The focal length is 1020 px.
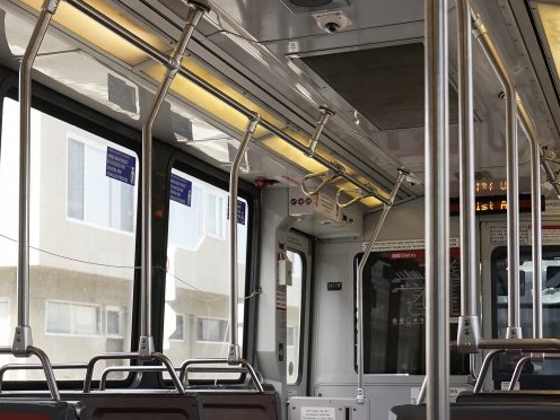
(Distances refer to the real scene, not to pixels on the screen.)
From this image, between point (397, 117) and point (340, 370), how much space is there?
357 cm

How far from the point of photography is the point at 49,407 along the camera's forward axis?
10.5 ft

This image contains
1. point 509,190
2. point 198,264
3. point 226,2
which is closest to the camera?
point 509,190

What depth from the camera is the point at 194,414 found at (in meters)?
4.35

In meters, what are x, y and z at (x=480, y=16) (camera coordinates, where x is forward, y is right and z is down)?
(4.26, 0.81, -0.78)

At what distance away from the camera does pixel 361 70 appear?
522cm

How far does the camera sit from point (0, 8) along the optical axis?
13.3 feet

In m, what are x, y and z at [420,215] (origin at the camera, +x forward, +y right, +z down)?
(9.21, 1.25, 0.05)

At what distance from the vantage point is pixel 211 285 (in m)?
7.61

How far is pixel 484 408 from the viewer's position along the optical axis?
2680 millimetres

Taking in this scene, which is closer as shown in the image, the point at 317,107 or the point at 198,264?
the point at 317,107

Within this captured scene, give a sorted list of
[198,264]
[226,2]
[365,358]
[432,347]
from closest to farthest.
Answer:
[432,347] < [226,2] < [198,264] < [365,358]

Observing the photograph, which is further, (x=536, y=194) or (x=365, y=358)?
(x=365, y=358)

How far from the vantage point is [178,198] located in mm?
7062

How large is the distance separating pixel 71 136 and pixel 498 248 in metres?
4.51

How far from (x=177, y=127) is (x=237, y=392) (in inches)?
69.6

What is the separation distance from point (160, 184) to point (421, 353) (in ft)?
10.5

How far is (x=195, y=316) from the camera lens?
733cm

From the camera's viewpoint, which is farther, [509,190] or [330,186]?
[330,186]

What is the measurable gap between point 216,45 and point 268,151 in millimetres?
2042

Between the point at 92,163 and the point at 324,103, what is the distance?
1373mm

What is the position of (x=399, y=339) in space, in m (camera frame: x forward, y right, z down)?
(9.10, 1.06, 1.16)

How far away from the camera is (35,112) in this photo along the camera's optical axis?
5.36 m
